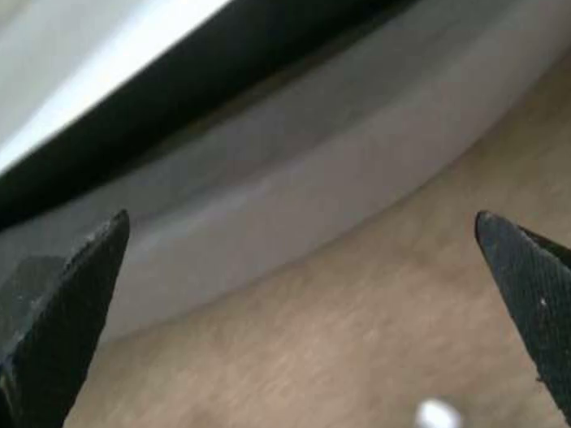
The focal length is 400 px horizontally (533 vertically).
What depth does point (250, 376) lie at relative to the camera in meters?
0.425

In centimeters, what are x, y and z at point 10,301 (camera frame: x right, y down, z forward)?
(-5.8, 1.4, 7.9)

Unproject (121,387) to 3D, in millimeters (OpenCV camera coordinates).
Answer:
(-192, 152, 447)

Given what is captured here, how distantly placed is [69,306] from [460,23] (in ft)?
0.946

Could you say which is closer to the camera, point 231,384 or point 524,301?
point 524,301

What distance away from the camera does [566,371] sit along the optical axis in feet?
0.288

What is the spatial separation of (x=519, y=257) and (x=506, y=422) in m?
0.331

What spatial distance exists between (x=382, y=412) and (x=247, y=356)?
146mm

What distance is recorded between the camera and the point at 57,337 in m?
0.083

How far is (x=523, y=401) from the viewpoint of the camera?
371 mm

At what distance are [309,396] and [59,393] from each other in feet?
1.160

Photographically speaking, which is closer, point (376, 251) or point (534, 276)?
point (534, 276)

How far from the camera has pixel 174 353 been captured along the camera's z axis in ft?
1.464

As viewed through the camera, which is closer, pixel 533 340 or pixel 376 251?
pixel 533 340

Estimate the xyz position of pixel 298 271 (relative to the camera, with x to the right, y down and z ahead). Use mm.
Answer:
(14, 49, 445)

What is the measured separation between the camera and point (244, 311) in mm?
444

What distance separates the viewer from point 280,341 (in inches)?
16.89

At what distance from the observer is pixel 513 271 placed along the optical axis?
0.106m

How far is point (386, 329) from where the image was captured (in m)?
0.412

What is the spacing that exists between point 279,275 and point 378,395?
0.459ft

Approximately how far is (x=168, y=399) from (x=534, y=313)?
41.1 cm
